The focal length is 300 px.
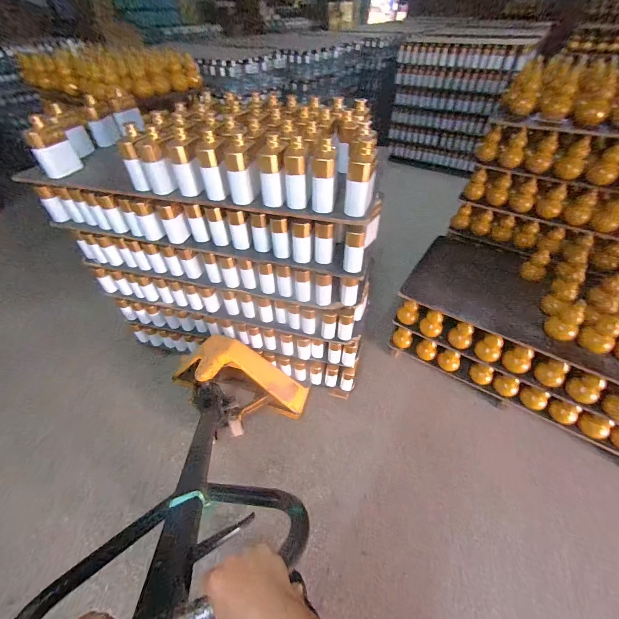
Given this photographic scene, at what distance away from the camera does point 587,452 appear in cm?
118.8

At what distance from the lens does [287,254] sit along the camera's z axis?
2.983 feet

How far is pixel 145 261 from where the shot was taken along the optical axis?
1.116 meters

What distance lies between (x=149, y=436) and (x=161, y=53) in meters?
1.905

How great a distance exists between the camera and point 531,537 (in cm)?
104.6

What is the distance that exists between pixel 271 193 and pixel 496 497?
133.0 cm

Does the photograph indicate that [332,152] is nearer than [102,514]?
Yes

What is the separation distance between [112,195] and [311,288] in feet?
2.241

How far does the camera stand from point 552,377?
113.4 centimetres

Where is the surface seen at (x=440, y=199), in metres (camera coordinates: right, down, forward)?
(0.747, -0.628, 1.685)

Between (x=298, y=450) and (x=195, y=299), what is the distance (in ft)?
2.522

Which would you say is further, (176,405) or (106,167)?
(176,405)

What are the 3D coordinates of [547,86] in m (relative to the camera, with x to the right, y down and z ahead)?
(1.017, -0.954, 1.261)

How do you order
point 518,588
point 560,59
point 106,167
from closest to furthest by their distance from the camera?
point 518,588, point 106,167, point 560,59

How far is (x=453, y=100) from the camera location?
1386 millimetres

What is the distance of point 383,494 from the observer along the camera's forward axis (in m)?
1.167

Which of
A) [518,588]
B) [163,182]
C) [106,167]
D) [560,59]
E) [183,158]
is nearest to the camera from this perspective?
[183,158]

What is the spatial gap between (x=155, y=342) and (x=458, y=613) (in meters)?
1.555

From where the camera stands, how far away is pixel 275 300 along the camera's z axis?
3.639 ft

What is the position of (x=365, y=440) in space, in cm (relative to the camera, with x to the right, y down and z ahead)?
(24.4, 57.5, 129.1)

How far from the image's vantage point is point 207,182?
0.806 meters

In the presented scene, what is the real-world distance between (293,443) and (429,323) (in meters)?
0.801

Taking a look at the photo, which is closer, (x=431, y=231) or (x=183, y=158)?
(x=183, y=158)
